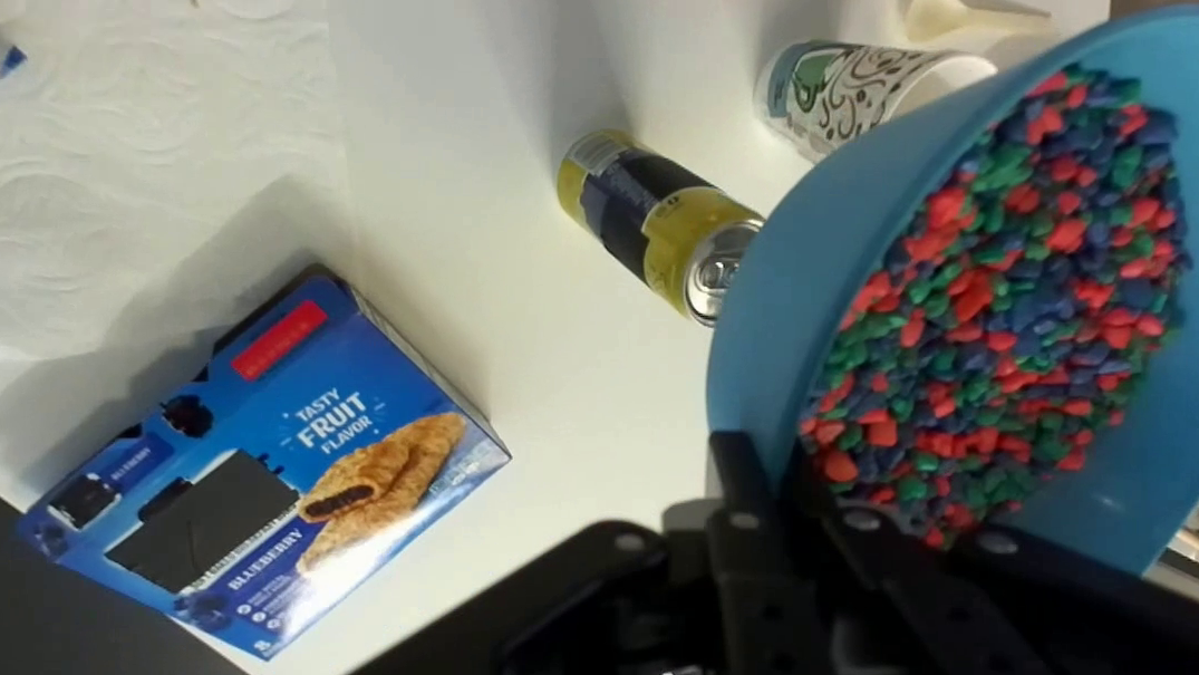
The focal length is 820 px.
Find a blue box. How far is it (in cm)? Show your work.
Location: (247, 503)
Endpoints: (138, 599), (417, 353)
Size in the image = √((417 - 138)² + (599 - 353)²) = 372 px
Actual size ≈ 19.8 cm
Distance from the camera = focal length · actual size / size in the image = 820 · 19.8 / 372 = 43.6 cm
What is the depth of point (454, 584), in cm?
59.2
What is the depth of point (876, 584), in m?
0.107
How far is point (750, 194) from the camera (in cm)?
52.9
